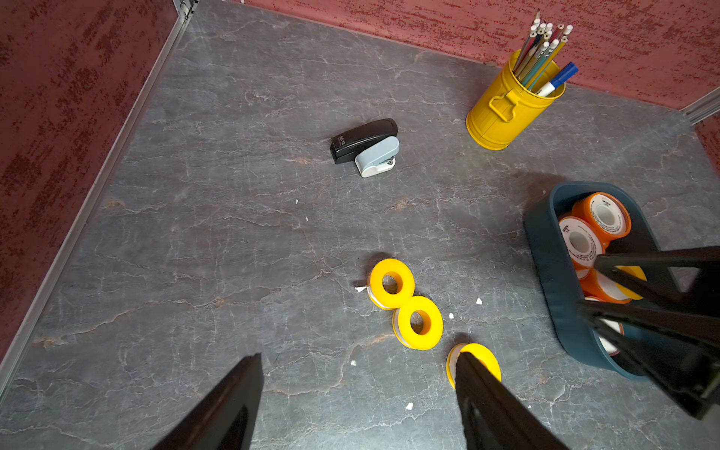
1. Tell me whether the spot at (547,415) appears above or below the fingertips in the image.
below
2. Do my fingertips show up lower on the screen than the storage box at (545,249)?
yes
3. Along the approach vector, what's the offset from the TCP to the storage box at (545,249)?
24.5 cm
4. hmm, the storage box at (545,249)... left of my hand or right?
right
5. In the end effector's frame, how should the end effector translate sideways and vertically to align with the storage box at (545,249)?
27.1 cm to the right / 10.8 cm down
